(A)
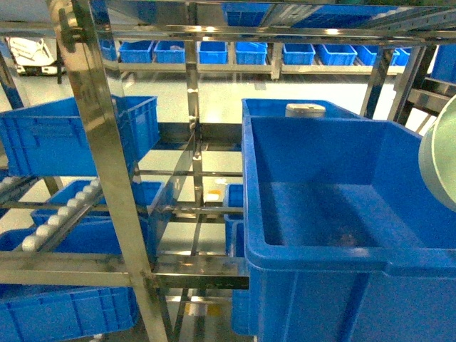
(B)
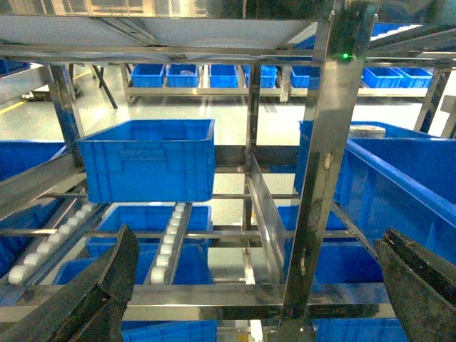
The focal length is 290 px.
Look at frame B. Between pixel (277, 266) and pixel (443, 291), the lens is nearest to pixel (443, 291).
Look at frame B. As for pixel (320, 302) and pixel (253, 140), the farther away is pixel (253, 140).
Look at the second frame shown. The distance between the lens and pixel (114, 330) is 85 millimeters.
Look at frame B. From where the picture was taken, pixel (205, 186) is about 729 millimeters away.
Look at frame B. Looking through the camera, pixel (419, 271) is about 76 millimeters away.
